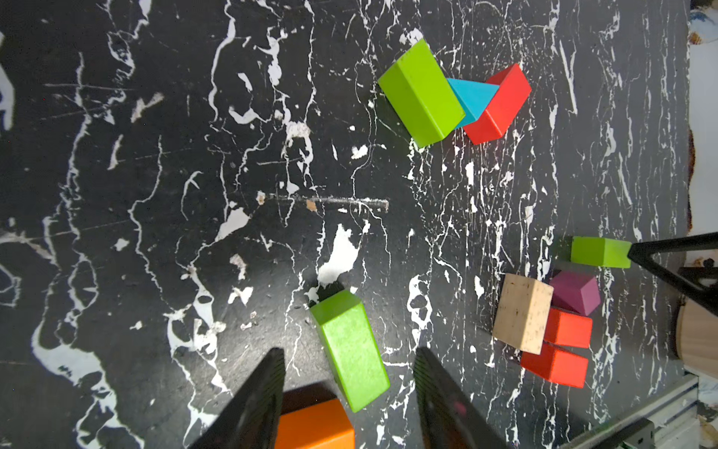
Q: I want to know the distance between the gripper fingertips and the orange bar at (x=567, y=326). Measure in cm. Answer in JSON.
A: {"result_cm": 25.2}
Q: pointing at the teal triangle: required horizontal and vertical move
Measure in cm. Answer in JSON. Use signs: + is left and down.
A: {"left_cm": -9.4, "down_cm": -8.2}
Q: How much more forward travel do the fingers need to be level with the teal triangle (cm)? Answer in JSON.
A: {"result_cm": 14.7}
Q: The light green block at (x=597, y=251) left of the gripper? Answer in JSON.
A: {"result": false}
